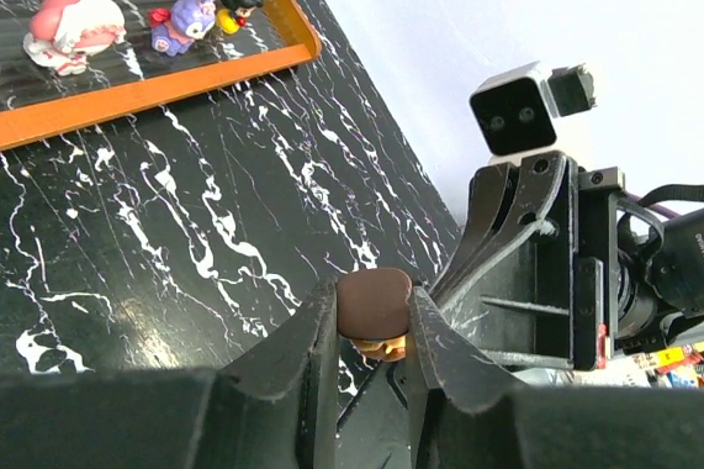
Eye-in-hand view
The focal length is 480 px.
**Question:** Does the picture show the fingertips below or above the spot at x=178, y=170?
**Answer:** below

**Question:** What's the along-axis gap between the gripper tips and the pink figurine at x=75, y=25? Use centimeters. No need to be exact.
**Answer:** 20

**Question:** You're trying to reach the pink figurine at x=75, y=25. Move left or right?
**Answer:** left

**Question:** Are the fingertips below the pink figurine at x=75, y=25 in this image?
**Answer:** yes

